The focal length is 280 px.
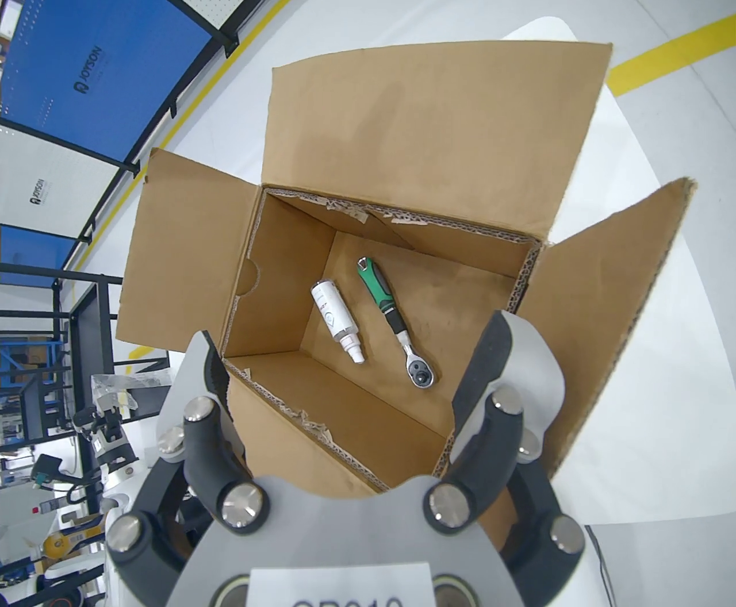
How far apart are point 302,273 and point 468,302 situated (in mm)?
245

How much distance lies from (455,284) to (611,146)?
0.756 feet

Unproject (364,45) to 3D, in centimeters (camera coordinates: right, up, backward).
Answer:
(5.4, 128.7, -122.7)

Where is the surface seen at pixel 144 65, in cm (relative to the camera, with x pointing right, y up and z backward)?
(-141.9, 171.1, -172.9)

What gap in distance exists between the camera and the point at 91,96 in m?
1.786

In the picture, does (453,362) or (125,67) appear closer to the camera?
(453,362)

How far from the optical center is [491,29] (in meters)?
0.912

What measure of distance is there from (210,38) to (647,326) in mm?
2659

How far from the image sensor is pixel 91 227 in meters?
2.946

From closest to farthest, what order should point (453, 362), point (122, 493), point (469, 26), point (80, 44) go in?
1. point (453, 362)
2. point (122, 493)
3. point (469, 26)
4. point (80, 44)

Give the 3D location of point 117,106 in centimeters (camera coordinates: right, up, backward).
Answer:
(-175.4, 156.5, -192.1)

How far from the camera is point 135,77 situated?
178.0 centimetres

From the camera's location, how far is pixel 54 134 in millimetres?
1929

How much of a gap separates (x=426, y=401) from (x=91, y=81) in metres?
2.877

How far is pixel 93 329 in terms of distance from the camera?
0.869 m

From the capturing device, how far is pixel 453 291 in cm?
35.2

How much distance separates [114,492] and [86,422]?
13.2 centimetres

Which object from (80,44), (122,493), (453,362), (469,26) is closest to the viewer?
(453,362)

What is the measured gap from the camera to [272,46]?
158.7 cm

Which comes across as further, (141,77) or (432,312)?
(141,77)

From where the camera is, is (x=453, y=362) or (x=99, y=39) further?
(x=99, y=39)

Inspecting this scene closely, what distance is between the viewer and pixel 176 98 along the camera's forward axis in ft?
6.605

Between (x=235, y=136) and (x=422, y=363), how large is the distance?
6.580 feet
